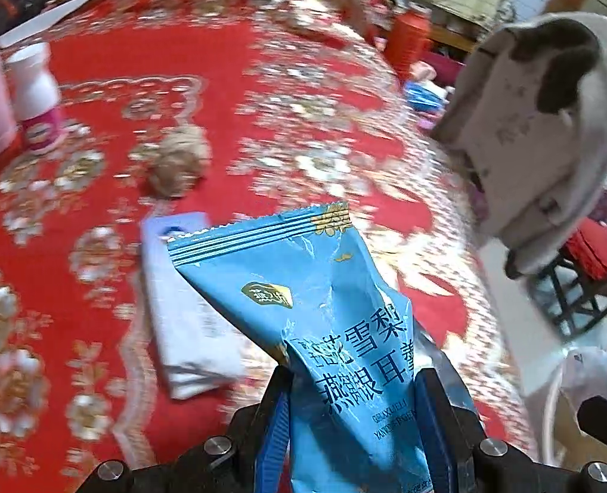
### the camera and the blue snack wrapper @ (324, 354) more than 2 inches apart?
yes

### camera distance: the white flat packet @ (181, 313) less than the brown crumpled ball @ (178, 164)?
yes

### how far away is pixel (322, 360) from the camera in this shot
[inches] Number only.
4.2

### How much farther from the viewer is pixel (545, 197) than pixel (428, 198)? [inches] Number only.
11.2

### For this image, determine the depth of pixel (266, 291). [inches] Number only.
4.6

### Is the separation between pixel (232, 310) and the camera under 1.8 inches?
no

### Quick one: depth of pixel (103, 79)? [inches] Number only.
16.0

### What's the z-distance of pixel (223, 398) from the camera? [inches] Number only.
7.9

